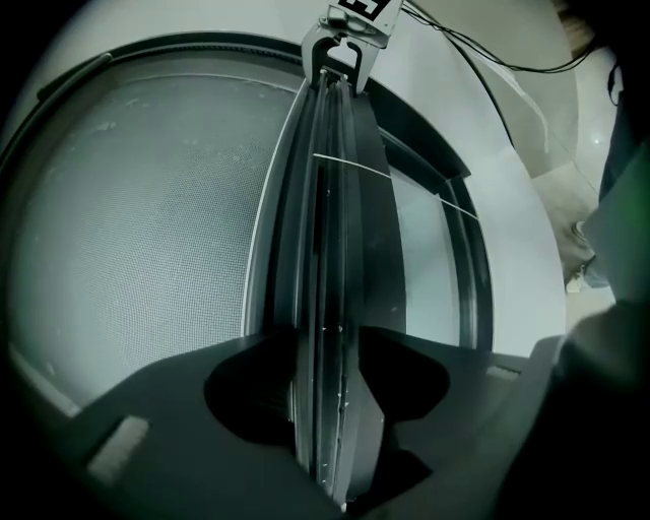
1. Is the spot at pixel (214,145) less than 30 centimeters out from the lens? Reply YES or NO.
YES
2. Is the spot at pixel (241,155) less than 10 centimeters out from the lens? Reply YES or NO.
NO
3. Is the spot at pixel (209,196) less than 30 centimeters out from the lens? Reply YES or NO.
YES
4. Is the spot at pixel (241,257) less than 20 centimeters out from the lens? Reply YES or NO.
YES
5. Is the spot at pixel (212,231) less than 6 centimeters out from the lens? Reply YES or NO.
NO
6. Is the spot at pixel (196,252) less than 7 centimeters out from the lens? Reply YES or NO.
NO
